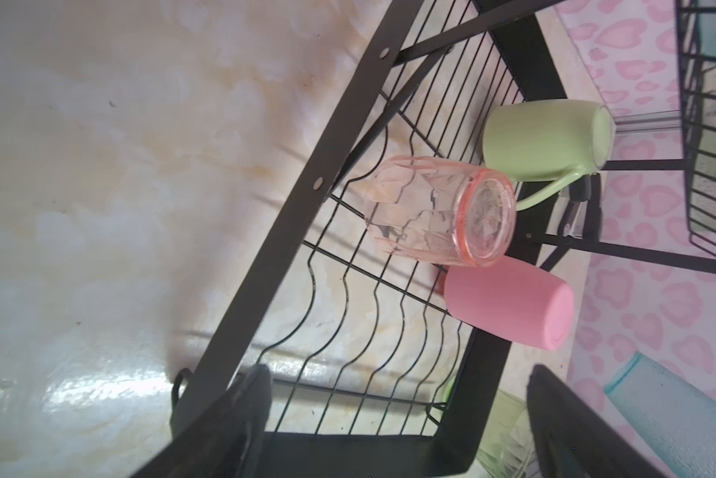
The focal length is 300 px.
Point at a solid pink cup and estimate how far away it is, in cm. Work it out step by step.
Location: (508, 298)
Opposite edges: (496, 335), (522, 261)
Size in pixels = √((522 − 496)² + (335 − 261)²) = 78 px
Actual size ≈ 7.1 cm
Depth = focal length × actual size ÷ size in pixels = 300 × 7.1 ÷ 78 = 27.3 cm
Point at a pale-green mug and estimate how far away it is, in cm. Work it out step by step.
Location: (546, 139)
Opposite edges: (527, 102), (571, 182)
Size in pixels = √((571 − 527)² + (182 − 102)²) = 91 px
Actual size ≈ 9.0 cm
Depth = focal length × actual size ÷ size in pixels = 300 × 9.0 ÷ 91 = 29.7 cm
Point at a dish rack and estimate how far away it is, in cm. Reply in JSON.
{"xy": [394, 379], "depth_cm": 32.0}
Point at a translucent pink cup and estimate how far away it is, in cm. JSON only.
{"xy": [438, 206], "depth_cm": 19.0}
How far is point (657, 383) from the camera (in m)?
0.291
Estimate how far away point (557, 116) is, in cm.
28.3
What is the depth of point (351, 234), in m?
0.264
